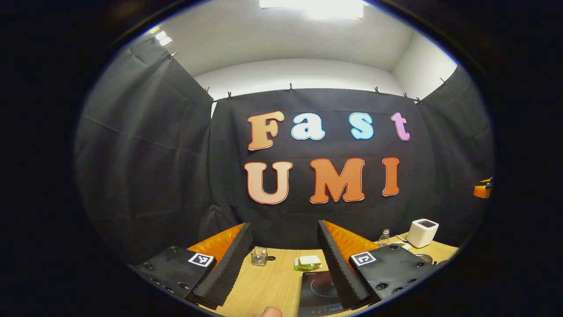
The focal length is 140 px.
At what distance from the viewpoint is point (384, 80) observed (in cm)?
170.4

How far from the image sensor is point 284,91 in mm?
1137

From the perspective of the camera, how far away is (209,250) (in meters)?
0.079

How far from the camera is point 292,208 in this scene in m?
0.879

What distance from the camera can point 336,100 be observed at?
1013mm

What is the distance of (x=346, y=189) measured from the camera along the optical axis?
2.726ft

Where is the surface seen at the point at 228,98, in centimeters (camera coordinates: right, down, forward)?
(-53.1, -70.0, 120.8)

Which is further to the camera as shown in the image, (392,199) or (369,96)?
(369,96)

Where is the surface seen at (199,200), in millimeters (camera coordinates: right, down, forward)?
(-533, 297, 773)

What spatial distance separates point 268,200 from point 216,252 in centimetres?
87.7

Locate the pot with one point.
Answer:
(424, 257)

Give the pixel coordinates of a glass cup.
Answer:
(259,256)

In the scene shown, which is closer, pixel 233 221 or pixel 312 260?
pixel 312 260

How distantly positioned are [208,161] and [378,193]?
1275 millimetres

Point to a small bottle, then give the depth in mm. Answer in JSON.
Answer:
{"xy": [384, 237], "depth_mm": 436}

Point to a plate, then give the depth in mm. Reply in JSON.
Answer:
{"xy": [308, 263], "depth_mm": 513}

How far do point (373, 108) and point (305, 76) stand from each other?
1.570m

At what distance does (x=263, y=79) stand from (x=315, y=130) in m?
1.895

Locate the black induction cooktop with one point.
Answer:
[319, 288]

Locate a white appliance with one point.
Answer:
(422, 232)

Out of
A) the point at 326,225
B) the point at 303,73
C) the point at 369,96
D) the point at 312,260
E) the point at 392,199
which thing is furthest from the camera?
the point at 303,73

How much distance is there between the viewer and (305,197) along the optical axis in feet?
2.869

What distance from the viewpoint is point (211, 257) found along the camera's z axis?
65 mm
